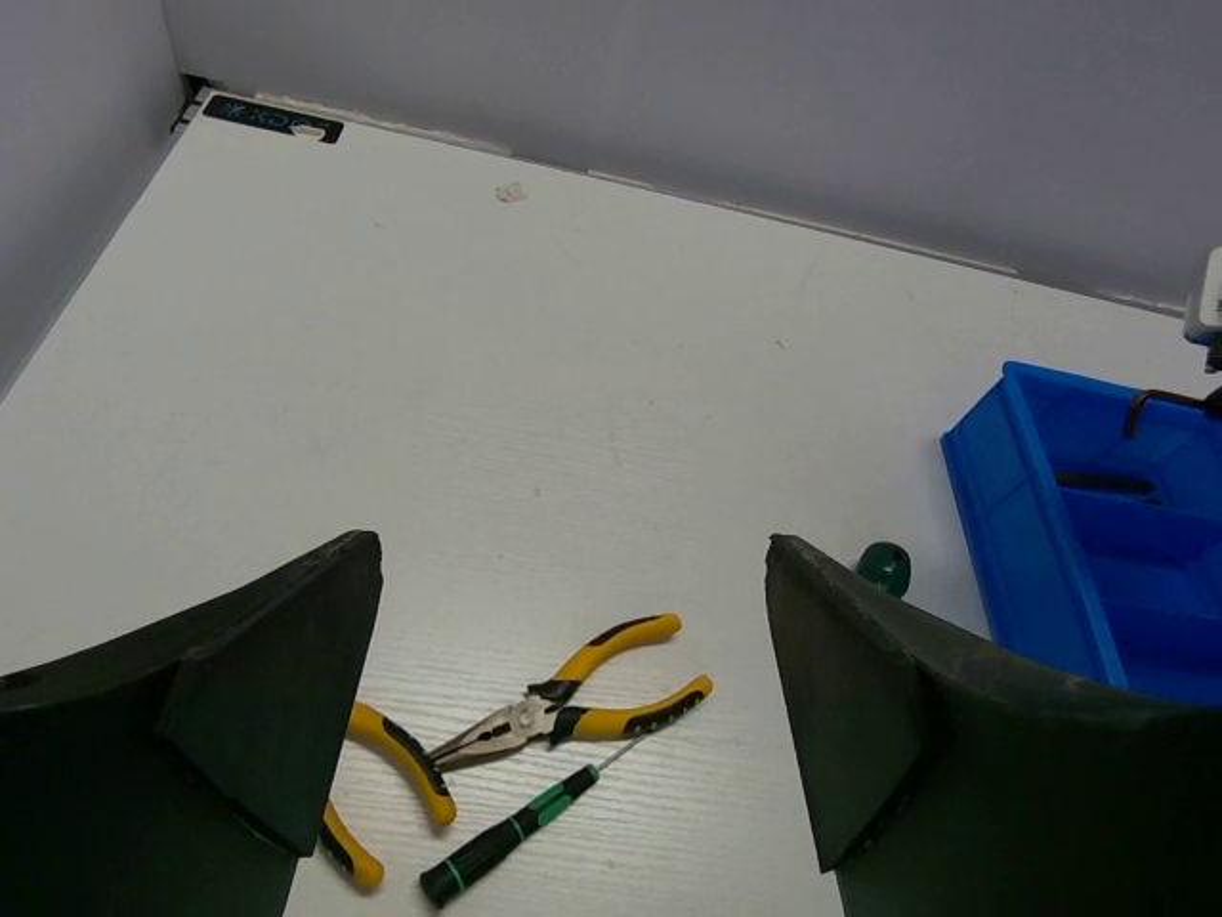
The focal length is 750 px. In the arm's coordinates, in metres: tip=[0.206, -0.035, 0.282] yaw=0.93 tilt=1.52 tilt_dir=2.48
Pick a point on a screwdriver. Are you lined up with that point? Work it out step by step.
Screwdriver: pixel (478, 858)
Spot straight below the gripper: (446, 818)
Offset right in the picture ≈ 0.017 m
Offset up in the picture ≈ -0.016 m
Picture right, in the arm's axes = (cos(yaw), sin(yaw)) = (cos(0.93), sin(0.93)) = (0.598, 0.802)
Picture up, in the arm's axes = (-sin(yaw), cos(yaw)) = (-0.802, 0.598)
Move = offset right · picture right + offset up · picture up = 0.017 · (0.598, 0.802) + (-0.016) · (-0.802, 0.598) = (0.023, 0.004) m
New position = tip + move = (0.206, -0.035) + (0.023, 0.004) = (0.229, -0.031) m
Distance to move = √(0.023² + 0.004²) = 0.023 m
Lined up (within 0.02 m)? 0.023 ≥ 0.02, so no
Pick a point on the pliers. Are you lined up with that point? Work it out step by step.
Pliers: pixel (541, 715)
Spot straight below the gripper: (446, 818)
Offset right in the picture ≈ 0.044 m
Offset up in the picture ≈ 0.054 m
Picture right, in the arm's axes = (cos(yaw), sin(yaw)) = (cos(0.93), sin(0.93)) = (0.598, 0.802)
Picture up, in the arm's axes = (-sin(yaw), cos(yaw)) = (-0.802, 0.598)
Move = offset right · picture right + offset up · picture up = 0.044 · (0.598, 0.802) + 0.054 · (-0.802, 0.598) = (-0.017, 0.068) m
New position = tip + move = (0.206, -0.035) + (-0.017, 0.068) = (0.189, 0.033) m
Distance to move = √((-0.017)² + 0.068²) = 0.070 m
Lined up (within 0.02 m)? 0.070 ≥ 0.02, so no
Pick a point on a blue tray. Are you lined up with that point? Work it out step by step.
Blue tray: pixel (1075, 545)
Spot straight below the gripper: (446, 818)
Offset right in the picture ≈ 0.347 m
Offset up in the picture ≈ 0.153 m
Picture right, in the arm's axes = (cos(yaw), sin(yaw)) = (cos(0.93), sin(0.93)) = (0.598, 0.802)
Picture up, in the arm's axes = (-sin(yaw), cos(yaw)) = (-0.802, 0.598)
Move = offset right · picture right + offset up · picture up = 0.347 · (0.598, 0.802) + 0.153 · (-0.802, 0.598) = (0.085, 0.370) m
New position = tip + move = (0.206, -0.035) + (0.085, 0.370) = (0.291, 0.335) m
Distance to move = √(0.085² + 0.370²) = 0.380 m
Lined up (within 0.02 m)? 0.380 ≥ 0.02, so no
